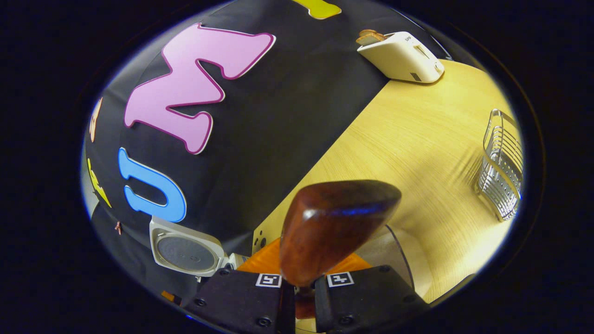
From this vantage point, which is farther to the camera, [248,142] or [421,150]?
[248,142]

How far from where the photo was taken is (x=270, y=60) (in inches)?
8.99

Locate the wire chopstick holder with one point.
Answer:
(501, 185)

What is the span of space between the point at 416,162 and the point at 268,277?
0.276 meters

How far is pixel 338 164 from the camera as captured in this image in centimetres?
40.1

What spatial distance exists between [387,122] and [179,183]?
588mm

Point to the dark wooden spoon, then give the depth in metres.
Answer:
(336,225), 0.044 metres

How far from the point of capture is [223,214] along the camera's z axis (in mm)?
474

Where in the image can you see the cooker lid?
(185, 253)

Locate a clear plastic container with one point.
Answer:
(394, 250)

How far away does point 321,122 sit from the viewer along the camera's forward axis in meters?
0.378

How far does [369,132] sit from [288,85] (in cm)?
24.0

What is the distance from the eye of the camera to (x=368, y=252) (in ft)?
0.606

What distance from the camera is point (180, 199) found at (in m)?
0.350

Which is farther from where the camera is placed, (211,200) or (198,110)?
(211,200)

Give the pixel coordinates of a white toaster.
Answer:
(403, 58)

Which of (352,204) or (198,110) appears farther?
(198,110)

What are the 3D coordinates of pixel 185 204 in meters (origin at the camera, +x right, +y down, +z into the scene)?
(-0.371, 0.125, 0.371)

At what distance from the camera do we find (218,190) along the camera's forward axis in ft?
1.312

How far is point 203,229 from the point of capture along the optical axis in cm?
48.0

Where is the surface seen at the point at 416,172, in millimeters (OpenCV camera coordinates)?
(198, 2, 194)

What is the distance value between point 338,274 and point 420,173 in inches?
8.85

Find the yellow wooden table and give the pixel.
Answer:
[417, 139]
